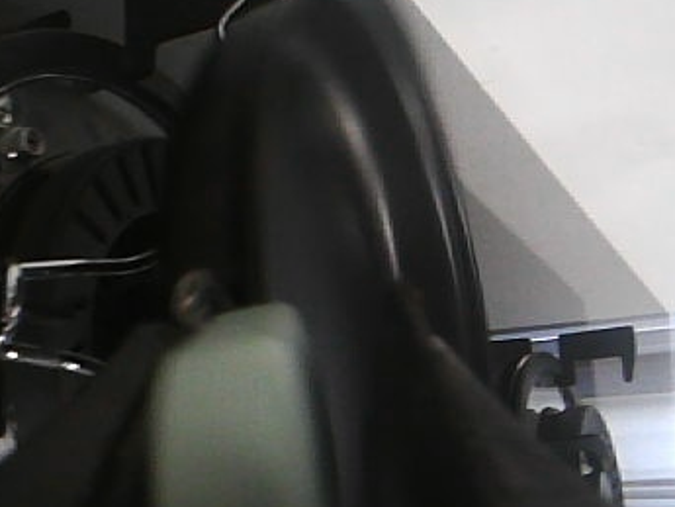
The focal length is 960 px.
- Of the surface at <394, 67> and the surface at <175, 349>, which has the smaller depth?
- The surface at <175, 349>.
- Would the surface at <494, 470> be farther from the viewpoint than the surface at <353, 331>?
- No.
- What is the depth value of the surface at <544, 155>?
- 0.790 metres.
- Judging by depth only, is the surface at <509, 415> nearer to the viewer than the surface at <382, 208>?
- Yes.
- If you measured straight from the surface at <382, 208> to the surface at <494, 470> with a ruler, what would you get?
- 0.175 metres.
